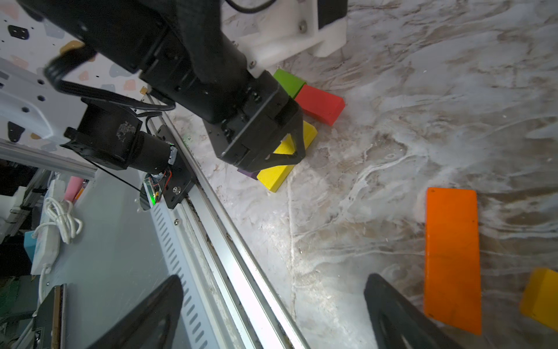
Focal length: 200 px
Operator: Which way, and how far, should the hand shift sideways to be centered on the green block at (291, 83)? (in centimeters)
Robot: Right 2.1 centimeters
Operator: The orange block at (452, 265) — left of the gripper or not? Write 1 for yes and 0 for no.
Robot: 0
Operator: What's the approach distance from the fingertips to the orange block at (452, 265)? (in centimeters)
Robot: Approx. 3.5 centimeters
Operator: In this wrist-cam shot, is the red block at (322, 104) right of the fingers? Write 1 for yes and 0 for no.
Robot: 1
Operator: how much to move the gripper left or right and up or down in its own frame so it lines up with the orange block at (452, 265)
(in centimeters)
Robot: Right 12.4 centimeters and down 2.8 centimeters
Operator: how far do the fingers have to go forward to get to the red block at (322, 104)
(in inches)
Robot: Approx. 7.1 inches
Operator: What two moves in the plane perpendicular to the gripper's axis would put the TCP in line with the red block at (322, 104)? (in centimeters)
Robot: Right 5.5 centimeters and up 5.2 centimeters
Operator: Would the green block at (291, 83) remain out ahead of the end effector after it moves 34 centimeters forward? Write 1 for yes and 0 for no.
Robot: 0
